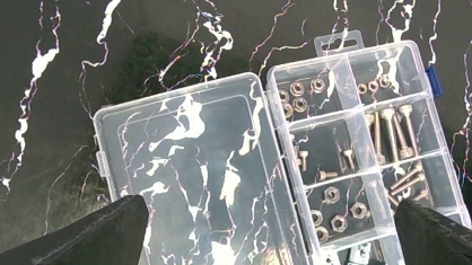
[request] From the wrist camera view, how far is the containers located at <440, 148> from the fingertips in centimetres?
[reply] 26.0
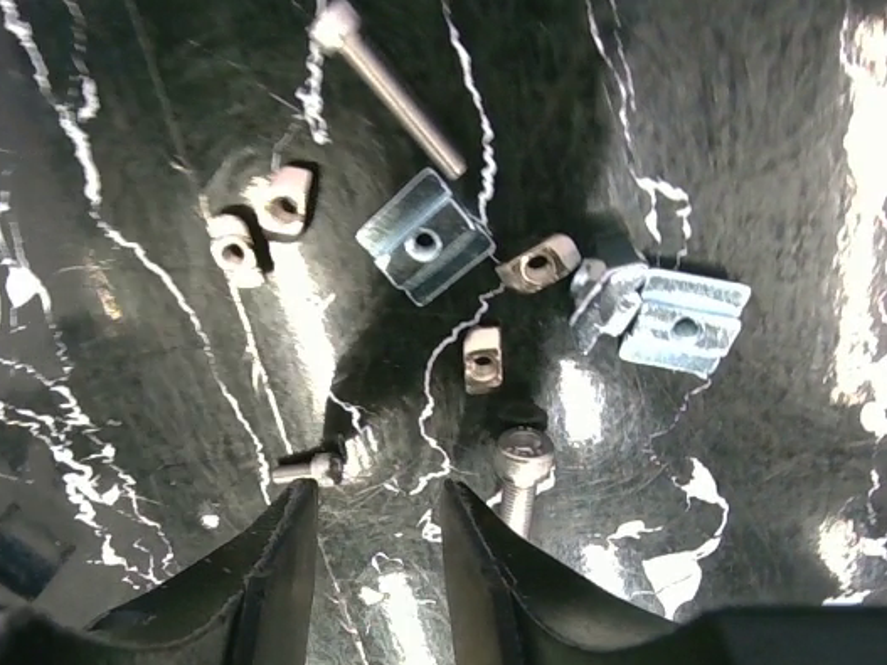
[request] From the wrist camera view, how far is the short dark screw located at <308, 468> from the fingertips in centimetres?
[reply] 2.1
